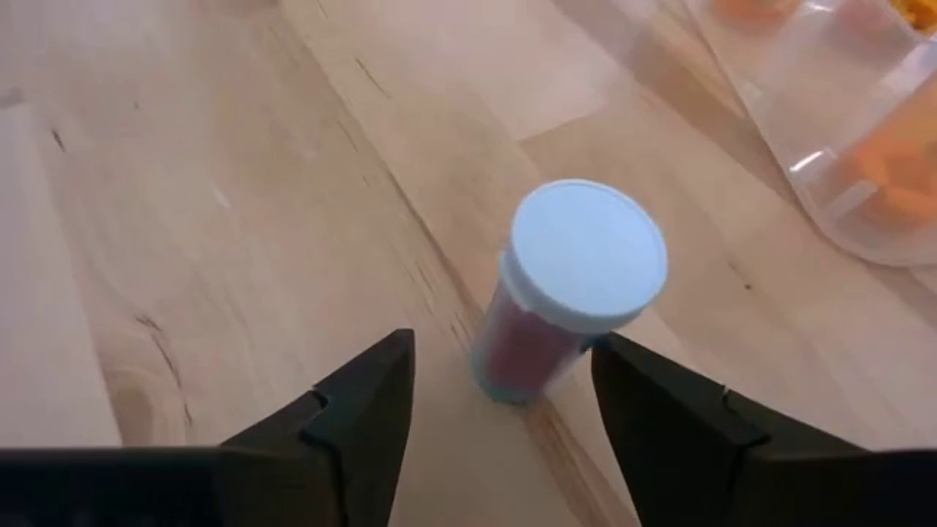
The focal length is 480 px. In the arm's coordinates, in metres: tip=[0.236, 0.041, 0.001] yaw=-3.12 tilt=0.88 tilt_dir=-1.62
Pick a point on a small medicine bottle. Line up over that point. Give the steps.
Small medicine bottle: pixel (583, 268)
Spot straight below the gripper: (510, 348)
Offset right in the picture ~ 0.004 m
Offset up in the picture ~ -0.001 m
Picture right, in the arm's axes = (cos(yaw), sin(yaw)) = (cos(-3.12), sin(-3.12)) = (-1.000, -0.022)
Picture up, in the arm's axes = (-sin(yaw), cos(yaw)) = (0.022, -1.000)
Move = offset right * picture right + offset up * picture up = 0.004 * (-1.000, -0.022) + (-0.001) * (0.022, -1.000) = (-0.004, 0.001) m
Target = tip + move = (0.236, 0.041) + (-0.004, 0.001) = (0.232, 0.042) m
Length of the move = sqrt((-0.004)**2 + 0.001**2) = 0.004 m
Lined up to begin with (within 0.02 m)? 0.004 < 0.02, so yes
